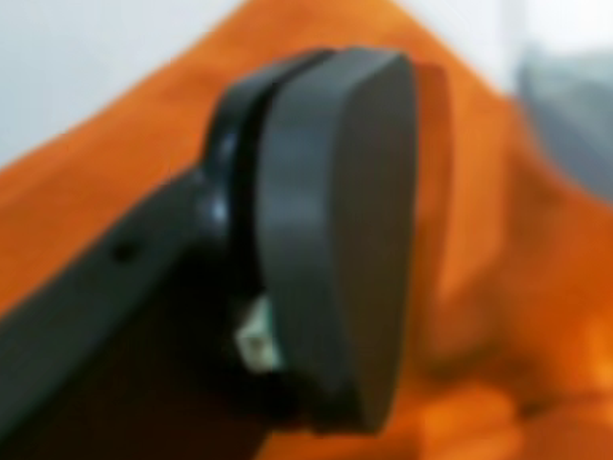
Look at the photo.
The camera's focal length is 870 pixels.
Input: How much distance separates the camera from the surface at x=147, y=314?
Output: 0.079 metres
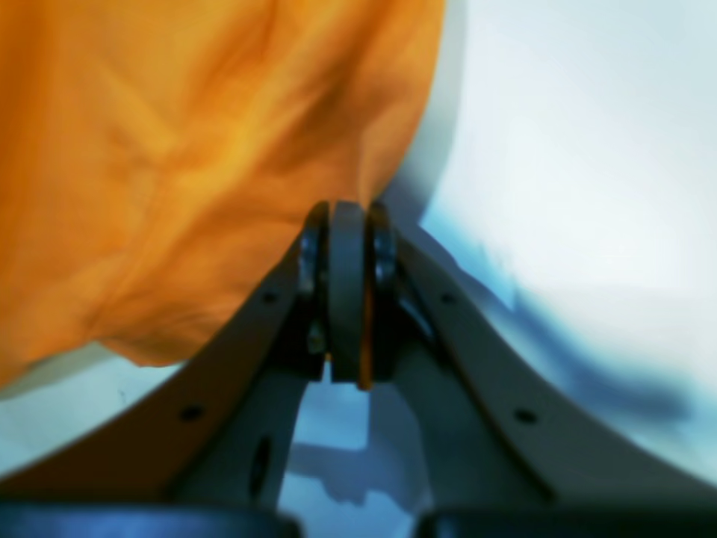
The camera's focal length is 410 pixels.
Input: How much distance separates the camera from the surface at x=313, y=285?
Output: 0.089 metres
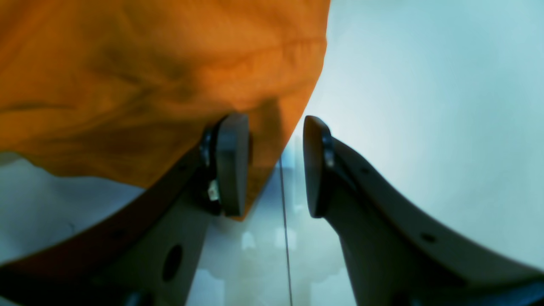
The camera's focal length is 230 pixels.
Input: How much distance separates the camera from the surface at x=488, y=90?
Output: 0.157 metres
